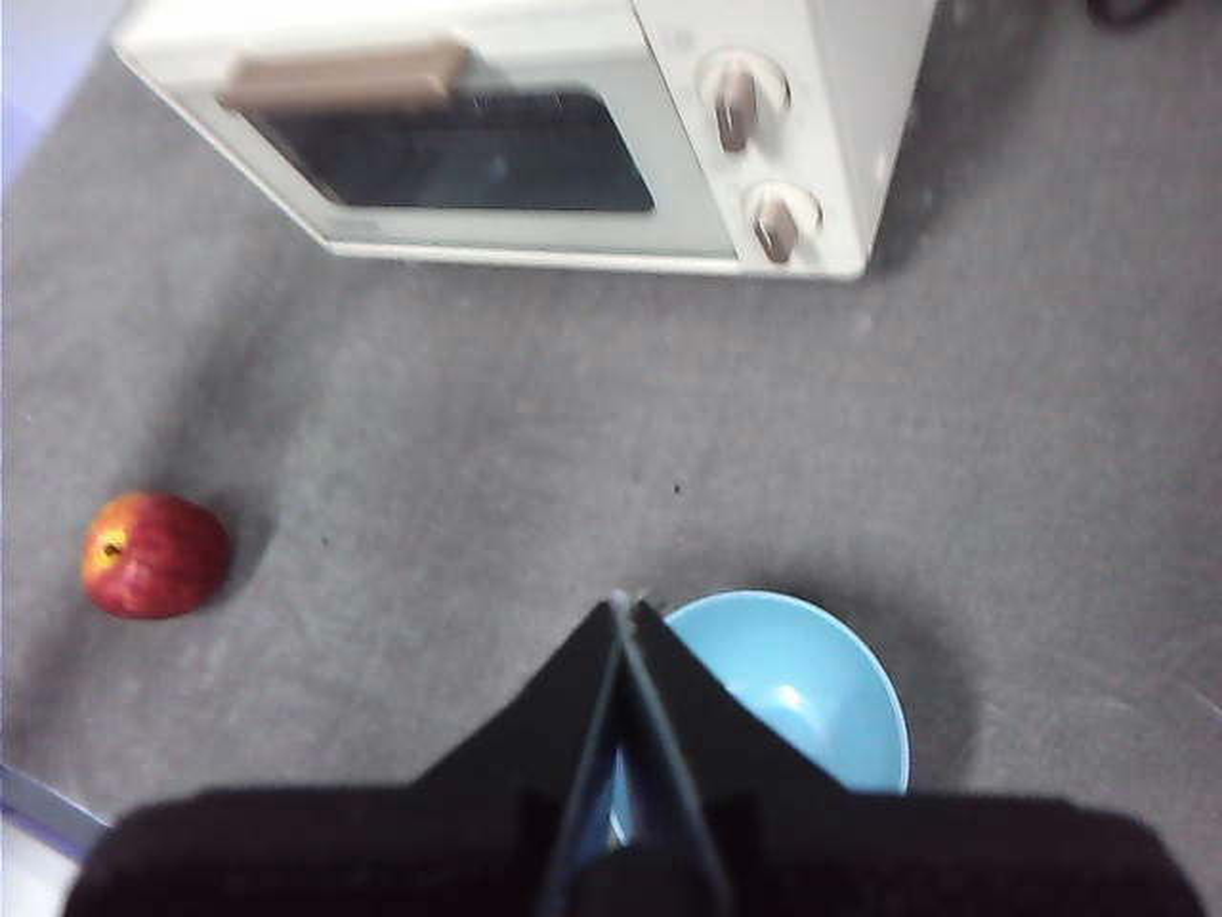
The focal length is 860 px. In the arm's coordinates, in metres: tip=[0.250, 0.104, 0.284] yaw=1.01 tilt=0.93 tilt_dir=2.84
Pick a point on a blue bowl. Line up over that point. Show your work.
Blue bowl: pixel (802, 698)
Where the gripper would land: (828, 827)
Offset right in the image ≈ -0.005 m
Offset up in the image ≈ 0.051 m
Image right, in the arm's axes = (cos(yaw), sin(yaw)) = (cos(1.01), sin(1.01)) = (0.532, 0.847)
Image up, in the arm's axes = (-sin(yaw), cos(yaw)) = (-0.847, 0.532)
Move = offset right × image right + offset up × image up = -0.005 × (0.532, 0.847) + 0.051 × (-0.847, 0.532) = (-0.046, 0.023) m
New position = tip + move = (0.250, 0.104) + (-0.046, 0.023) = (0.204, 0.127) m
Length of the move = √((-0.046)² + 0.023²) = 0.051 m
Lined up before the move (within 0.02 m)? 0.051 ≥ 0.02, so no
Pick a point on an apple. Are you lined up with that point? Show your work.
Apple: pixel (155, 554)
Where the gripper would land: (828, 827)
Offset right in the image ≈ -0.351 m
Offset up in the image ≈ 0.143 m
Image right, in the arm's axes = (cos(yaw), sin(yaw)) = (cos(1.01), sin(1.01)) = (0.532, 0.847)
Image up, in the arm's axes = (-sin(yaw), cos(yaw)) = (-0.847, 0.532)
Move = offset right × image right + offset up × image up = -0.351 × (0.532, 0.847) + 0.143 × (-0.847, 0.532) = (-0.308, -0.221) m
New position = tip + move = (0.250, 0.104) + (-0.308, -0.221) = (-0.058, -0.117) m
Length of the move = √((-0.308)² + (-0.221)²) = 0.379 m
Lined up (within 0.02 m)? 0.379 ≥ 0.02, so no
